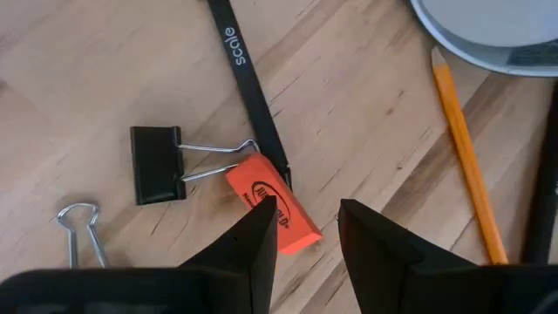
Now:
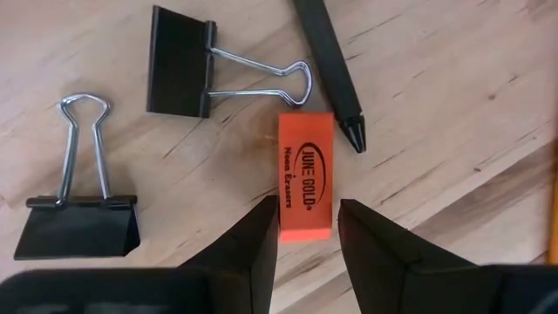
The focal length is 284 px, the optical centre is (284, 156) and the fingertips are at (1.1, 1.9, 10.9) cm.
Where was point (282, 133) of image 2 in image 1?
[235, 183]
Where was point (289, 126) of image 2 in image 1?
[237, 177]
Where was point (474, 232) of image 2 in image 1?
[414, 217]
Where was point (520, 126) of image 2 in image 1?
[418, 126]
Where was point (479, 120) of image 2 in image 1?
[387, 131]
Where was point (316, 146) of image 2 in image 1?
[264, 181]
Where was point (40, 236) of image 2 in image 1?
out of view
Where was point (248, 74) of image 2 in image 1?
[209, 157]
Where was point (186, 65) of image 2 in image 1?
[161, 164]
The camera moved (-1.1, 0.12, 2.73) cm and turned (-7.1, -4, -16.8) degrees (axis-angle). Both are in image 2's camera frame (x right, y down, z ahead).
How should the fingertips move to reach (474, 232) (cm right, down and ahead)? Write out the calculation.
In image 1: (414, 217)
Lens distortion: small
Corrected for the turn = (414, 217) rotated by (7.1, 4, 16.8) degrees = (416, 221)
Shift in x = 416 - 474 = -58 px
Pixels from centre = 416 - 284 = 132 px
Depth = (focal length × move right - pixels from centre × move ahead) / shift = (284 × (-1.1) - 132 × 2.73) / (-58) = (-312.4 - 360.36) / (-58) = -672.76 / (-58) = 11.6 cm
Right of the camera = (x - centre x) × depth / focal length = (474 - 284) × 11.6 / 284 = 7.8 cm
Down from the camera = (y - centre y) × depth / focal length = (232 - 156) × 11.6 / 284 = 3.1 cm
Offset = (right, down, depth) - fingertips = (7.8, 3.1, 11.6) - (1.1, 1.9, 10.9) = (6.7, 1.2, 0.7) cm
Would the fingertips close on that exact spot? no
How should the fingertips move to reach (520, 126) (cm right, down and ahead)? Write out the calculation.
In image 1: (418, 126)
Lens distortion: small
Corrected for the turn = (418, 126) rotated by (7.1, 4, 16.8) degrees = (453, 134)
Shift in x = 453 - 520 = -67 px
Pixels from centre = 453 - 284 = 169 px
Depth = (focal length × move right - pixels from centre × move ahead) / shift = (284 × (-1.1) - 169 × 2.73) / (-67) = (-312.4 - 461.37) / (-67) = -773.77 / (-67) = 11.5 cm
Right of the camera = (x - centre x) × depth / focal length = (520 - 284) × 11.5 / 284 = 9.6 cm
Down from the camera = (y - centre y) × depth / focal length = (126 - 156) × 11.5 / 284 = -1.2 cm
Offset = (right, down, depth) - fingertips = (9.6, -1.2, 11.5) - (1.1, 1.9, 10.9) = (8.5, -3.1, 0.6) cm
Would the fingertips close on that exact spot? no
